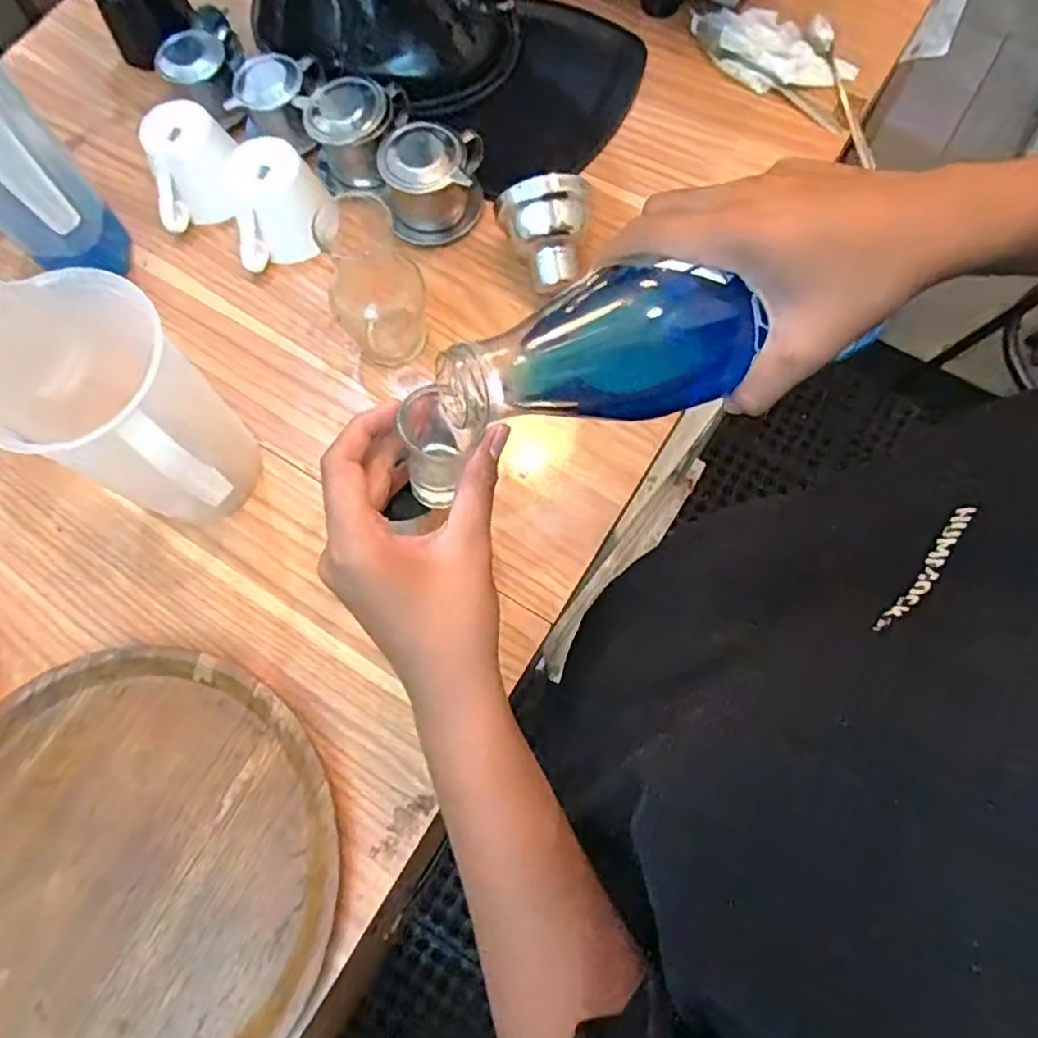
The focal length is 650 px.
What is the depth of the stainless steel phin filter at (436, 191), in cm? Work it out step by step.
Edges: (429, 122), (429, 247)
Physical size: about 10.8 cm
Size in pixels = 247 - 122 = 125 px
Depth = focal length * physical size / size in pixels = 650 * 10.8 / 125 = 56.2 cm
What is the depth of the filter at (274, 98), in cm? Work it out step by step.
Edges: (305, 58), (304, 155)
Physical size: about 9.0 cm
Size in pixels = sqrt((305 - 304)^2 + (155 - 58)^2) = 97 px
Depth = focal length * physical size / size in pixels = 650 * 9.0 / 97 = 60.3 cm
